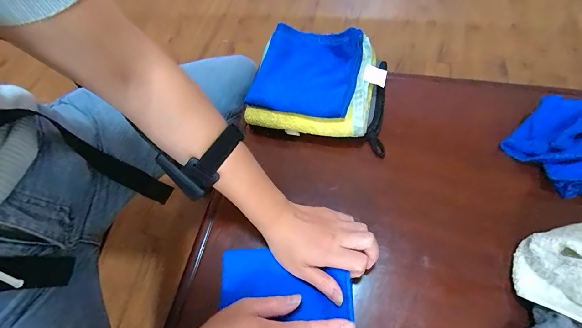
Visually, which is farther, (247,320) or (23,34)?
(247,320)

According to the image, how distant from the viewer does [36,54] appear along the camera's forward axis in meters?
0.234

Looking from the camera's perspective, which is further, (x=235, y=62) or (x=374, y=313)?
(x=235, y=62)

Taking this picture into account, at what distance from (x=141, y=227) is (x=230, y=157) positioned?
71.1cm

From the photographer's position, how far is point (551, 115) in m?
0.404

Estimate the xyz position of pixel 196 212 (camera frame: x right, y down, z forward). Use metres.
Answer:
(-0.283, 0.146, 0.928)

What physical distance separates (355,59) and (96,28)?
323mm

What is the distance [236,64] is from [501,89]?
431 millimetres

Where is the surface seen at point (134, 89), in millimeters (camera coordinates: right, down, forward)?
(-138, -65, 272)

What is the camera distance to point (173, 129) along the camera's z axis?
294mm

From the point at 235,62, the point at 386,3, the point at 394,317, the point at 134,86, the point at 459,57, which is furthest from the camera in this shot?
the point at 386,3

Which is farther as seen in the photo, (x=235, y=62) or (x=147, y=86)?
(x=235, y=62)

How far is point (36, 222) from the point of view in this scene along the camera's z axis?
0.307 m

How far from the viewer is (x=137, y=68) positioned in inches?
10.58

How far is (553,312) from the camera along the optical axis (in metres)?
0.302

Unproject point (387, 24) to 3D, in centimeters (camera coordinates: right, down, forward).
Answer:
(38.3, -55.7, 123.3)

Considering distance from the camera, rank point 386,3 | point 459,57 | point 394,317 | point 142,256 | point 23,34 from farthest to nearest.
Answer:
1. point 386,3
2. point 459,57
3. point 142,256
4. point 394,317
5. point 23,34

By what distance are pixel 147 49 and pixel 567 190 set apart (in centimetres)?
49.2

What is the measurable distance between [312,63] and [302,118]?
9.0cm

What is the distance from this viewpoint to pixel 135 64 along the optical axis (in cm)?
26.7

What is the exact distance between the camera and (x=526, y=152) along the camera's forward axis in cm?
40.9

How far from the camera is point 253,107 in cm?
44.6

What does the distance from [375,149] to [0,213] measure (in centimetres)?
42.7
